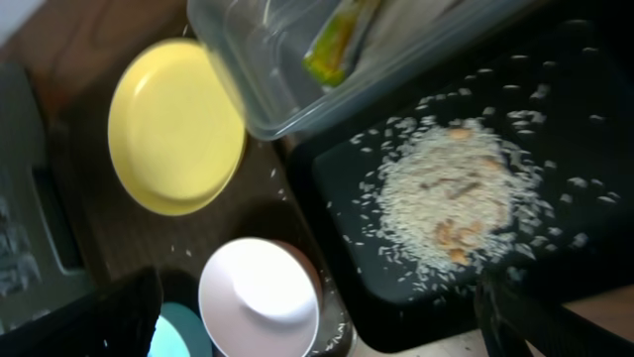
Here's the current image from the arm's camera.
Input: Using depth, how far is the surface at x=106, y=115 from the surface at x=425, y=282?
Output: The straight-line distance between the surface at x=106, y=115 and the surface at x=425, y=282 is 16 inches.
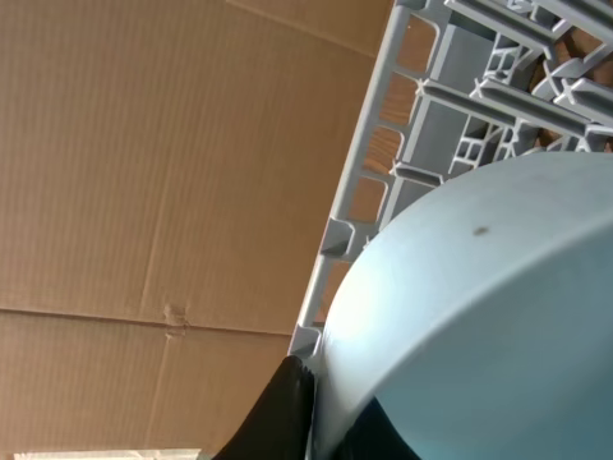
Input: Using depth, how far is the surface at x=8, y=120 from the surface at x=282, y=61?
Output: The straight-line distance between the surface at x=8, y=120 and the surface at x=282, y=61 is 11 inches.
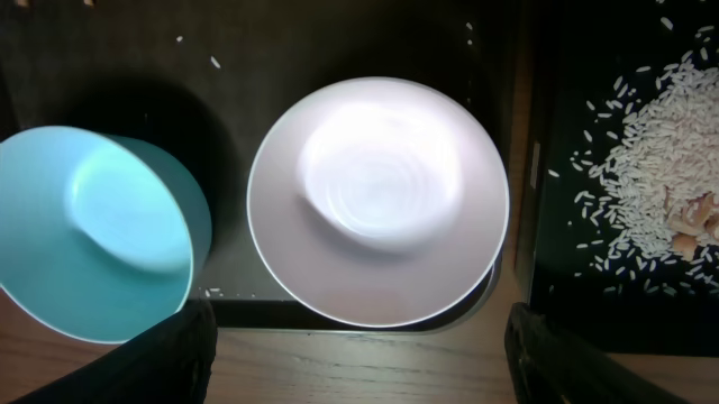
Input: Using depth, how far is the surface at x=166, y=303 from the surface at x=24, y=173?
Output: The straight-line distance between the surface at x=166, y=303 and the surface at x=24, y=173 is 4 inches.
